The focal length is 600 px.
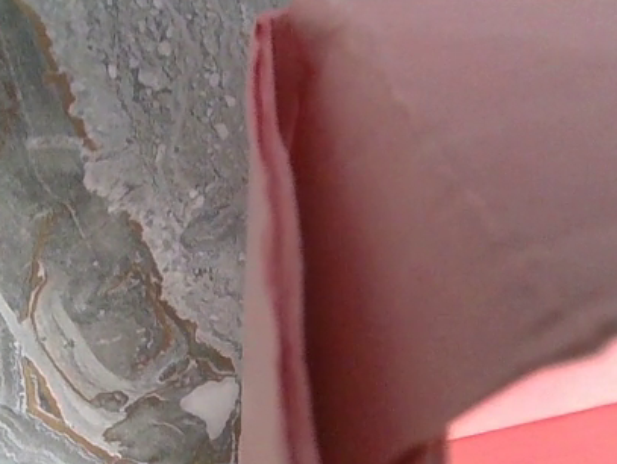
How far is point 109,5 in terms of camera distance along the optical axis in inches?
5.03

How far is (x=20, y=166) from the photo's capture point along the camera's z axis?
0.125 metres

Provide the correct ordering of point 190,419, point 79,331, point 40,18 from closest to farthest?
1. point 40,18
2. point 79,331
3. point 190,419

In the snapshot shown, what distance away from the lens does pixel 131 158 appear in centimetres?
14.0

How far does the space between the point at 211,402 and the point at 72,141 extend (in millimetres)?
89

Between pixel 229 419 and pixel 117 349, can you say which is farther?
pixel 229 419

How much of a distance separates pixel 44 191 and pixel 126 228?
22 millimetres

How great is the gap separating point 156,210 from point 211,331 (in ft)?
0.136

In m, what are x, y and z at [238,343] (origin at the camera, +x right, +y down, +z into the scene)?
(-0.021, 0.033, 0.176)

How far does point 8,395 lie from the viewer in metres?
0.137

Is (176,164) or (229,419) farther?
(229,419)

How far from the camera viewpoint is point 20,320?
0.440 feet

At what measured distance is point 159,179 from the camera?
14.6cm

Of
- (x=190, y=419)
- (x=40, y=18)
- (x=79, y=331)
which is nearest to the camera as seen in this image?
(x=40, y=18)

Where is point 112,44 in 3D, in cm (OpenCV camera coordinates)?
(-4.3, -4.1, 13.0)

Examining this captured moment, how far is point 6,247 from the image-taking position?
12.8 centimetres

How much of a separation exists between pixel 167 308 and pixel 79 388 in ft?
0.102

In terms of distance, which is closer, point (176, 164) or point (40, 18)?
point (40, 18)

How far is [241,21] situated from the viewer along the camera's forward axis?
147 millimetres

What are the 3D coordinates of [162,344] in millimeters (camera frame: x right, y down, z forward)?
(-40, 31, 160)

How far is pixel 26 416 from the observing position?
0.142 m

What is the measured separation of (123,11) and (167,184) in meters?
0.040
